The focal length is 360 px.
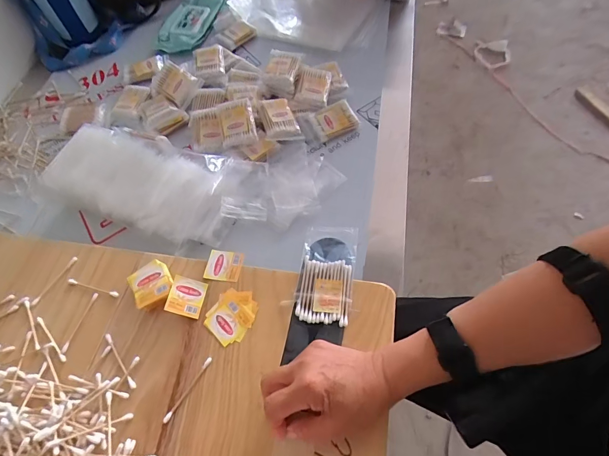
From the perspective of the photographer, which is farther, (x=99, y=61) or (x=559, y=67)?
(x=559, y=67)

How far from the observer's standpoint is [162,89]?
2.146 ft

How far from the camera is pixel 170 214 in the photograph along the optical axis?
519mm

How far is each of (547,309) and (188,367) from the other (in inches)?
13.43

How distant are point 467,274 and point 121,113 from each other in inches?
35.32

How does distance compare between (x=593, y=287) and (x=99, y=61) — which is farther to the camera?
(x=99, y=61)

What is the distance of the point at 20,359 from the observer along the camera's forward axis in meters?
0.400

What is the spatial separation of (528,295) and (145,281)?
0.386 metres

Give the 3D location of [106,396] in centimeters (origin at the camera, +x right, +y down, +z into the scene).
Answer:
(-20.3, 17.3, 36.9)

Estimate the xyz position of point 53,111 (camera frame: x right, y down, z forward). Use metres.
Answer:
(-0.482, -0.223, 0.689)

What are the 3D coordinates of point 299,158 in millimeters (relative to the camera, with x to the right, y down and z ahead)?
(-8, -112, 584)

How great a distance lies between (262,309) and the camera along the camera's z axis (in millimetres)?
416

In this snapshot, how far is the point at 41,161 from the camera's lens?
2.057 ft

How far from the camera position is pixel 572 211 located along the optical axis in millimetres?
975

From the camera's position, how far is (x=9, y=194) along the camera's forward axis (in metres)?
0.594

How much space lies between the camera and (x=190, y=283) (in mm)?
426

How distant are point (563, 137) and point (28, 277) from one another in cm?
137.6

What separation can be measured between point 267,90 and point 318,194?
0.762ft

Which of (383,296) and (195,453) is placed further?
(383,296)

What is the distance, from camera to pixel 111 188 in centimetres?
51.4

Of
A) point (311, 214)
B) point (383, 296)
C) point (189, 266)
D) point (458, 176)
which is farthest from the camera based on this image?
point (458, 176)

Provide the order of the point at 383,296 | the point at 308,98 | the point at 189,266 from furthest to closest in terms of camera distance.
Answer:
the point at 308,98 → the point at 189,266 → the point at 383,296

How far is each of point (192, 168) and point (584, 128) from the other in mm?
1237
